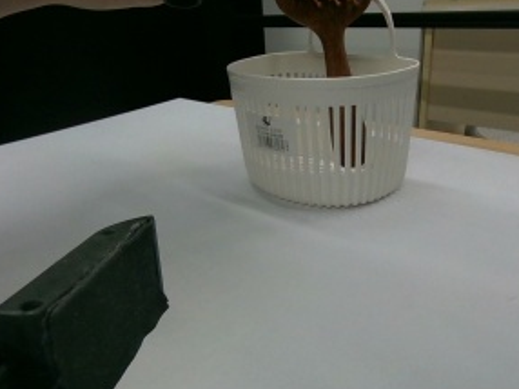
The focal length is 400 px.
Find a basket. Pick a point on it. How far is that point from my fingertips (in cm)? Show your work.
Where the fingertips would meet: pixel (340, 228), depth ~ 11.2 cm
Basket: pixel (325, 128), depth ~ 27.8 cm
Forward = object depth - fingertip depth = 27.8 - 11.2 = 16.6 cm
Right of the fingertips ~ 0.3 cm
Down from the fingertips ~ -6.0 cm
Total distance = sqrt(forward**2 + right**2 + down**2) = sqrt(16.6**2 + 0.3**2 + (-6.0)**2) = 17.7 cm
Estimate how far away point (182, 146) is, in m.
0.470
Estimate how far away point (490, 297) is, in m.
0.216
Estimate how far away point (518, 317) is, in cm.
20.2
